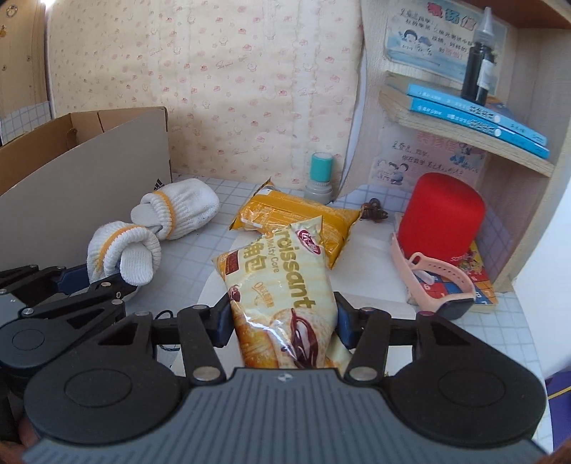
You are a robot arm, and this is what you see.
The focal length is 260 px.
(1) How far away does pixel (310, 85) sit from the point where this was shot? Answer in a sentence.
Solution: Along the camera's viewing axis, pixel (310, 85) is 10.9 inches out.
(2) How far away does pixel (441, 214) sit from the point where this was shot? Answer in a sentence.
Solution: Along the camera's viewing axis, pixel (441, 214) is 7.9 inches out.
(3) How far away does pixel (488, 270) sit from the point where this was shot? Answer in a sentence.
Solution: Along the camera's viewing axis, pixel (488, 270) is 9.2 inches out.
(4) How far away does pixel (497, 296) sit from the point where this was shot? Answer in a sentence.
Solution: Along the camera's viewing axis, pixel (497, 296) is 8.8 inches out.
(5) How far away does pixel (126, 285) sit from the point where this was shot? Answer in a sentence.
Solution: Along the camera's viewing axis, pixel (126, 285) is 6.2 inches out.
